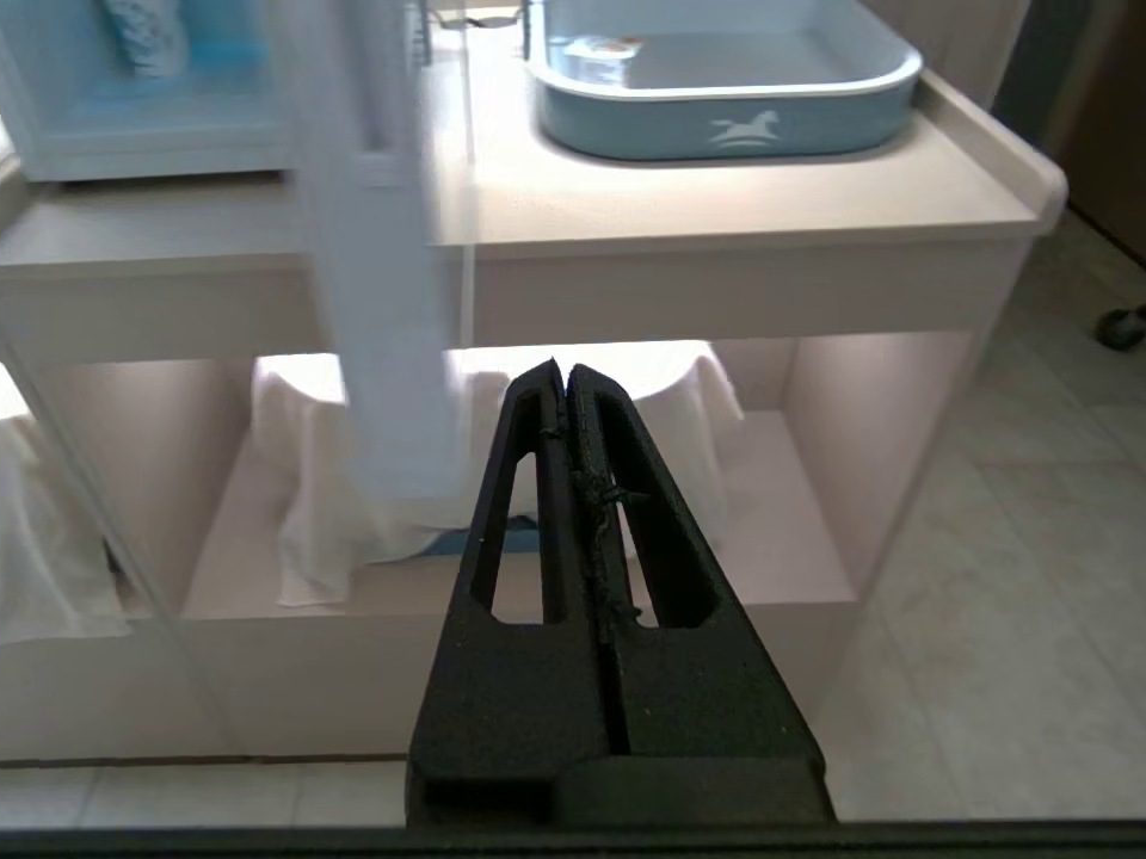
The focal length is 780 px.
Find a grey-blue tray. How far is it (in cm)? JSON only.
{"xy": [725, 113], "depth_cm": 64.5}
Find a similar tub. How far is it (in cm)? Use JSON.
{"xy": [601, 51], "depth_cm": 69.4}
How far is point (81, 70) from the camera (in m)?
0.685
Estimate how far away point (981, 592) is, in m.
1.373
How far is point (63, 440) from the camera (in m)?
0.739
